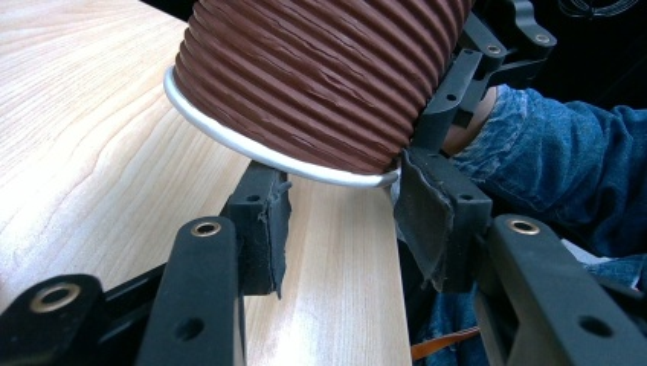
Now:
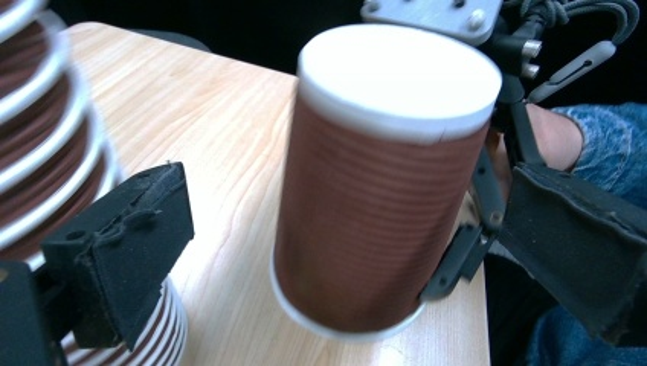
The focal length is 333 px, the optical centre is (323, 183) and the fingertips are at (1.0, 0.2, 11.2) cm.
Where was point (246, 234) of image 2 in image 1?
[119, 173]
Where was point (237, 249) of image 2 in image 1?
[103, 188]
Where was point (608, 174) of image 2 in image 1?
[509, 133]
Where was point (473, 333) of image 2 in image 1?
[390, 296]
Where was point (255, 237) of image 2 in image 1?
[132, 178]
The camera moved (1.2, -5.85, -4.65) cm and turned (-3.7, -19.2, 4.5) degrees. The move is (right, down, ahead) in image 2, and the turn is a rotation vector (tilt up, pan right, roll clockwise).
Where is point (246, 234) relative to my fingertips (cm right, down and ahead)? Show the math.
In image 1: (119, 173)
Lens distortion: small
Corrected for the turn = (119, 173) rotated by (3.7, 19.2, -4.5) degrees = (249, 164)
Parallax in y = 164 - 234 = -70 px
Pixels from centre = 164 - 183 = -19 px
Depth = (focal length * move down - pixels from centre * move ahead) / parallax = (333 * (-5.85) - (-19) * (-4.65)) / (-70) = (-1948.05 - 88.35) / (-70) = -2036.4 / (-70) = 29.1 cm
Right of the camera = (x - centre x) * depth / focal length = (246 - 323) * 29.1 / 333 = -6.7 cm
Down from the camera = (y - centre y) * depth / focal length = (234 - 183) * 29.1 / 333 = 4.5 cm
Offset = (right, down, depth) - fingertips = (-6.7, 4.5, 29.1) - (1.0, 0.2, 11.2) = (-7.7, 4.3, 17.9) cm
Would closing now pinch that exact spot? no
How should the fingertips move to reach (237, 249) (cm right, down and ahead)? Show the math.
In image 1: (103, 188)
Lens distortion: small
Corrected for the turn = (103, 188) rotated by (3.7, 19.2, -4.5) degrees = (238, 178)
Parallax in y = 178 - 249 = -71 px
Pixels from centre = 178 - 183 = -5 px
Depth = (focal length * move down - pixels from centre * move ahead) / parallax = (333 * (-5.85) - (-5) * (-4.65)) / (-71) = (-1948.05 - 23.25) / (-71) = -1971.3 / (-71) = 27.8 cm
Right of the camera = (x - centre x) * depth / focal length = (237 - 323) * 27.8 / 333 = -7.2 cm
Down from the camera = (y - centre y) * depth / focal length = (249 - 183) * 27.8 / 333 = 5.5 cm
Offset = (right, down, depth) - fingertips = (-7.2, 5.5, 27.8) - (1.0, 0.2, 11.2) = (-8.2, 5.3, 16.6) cm
Would closing now pinch that exact spot? no
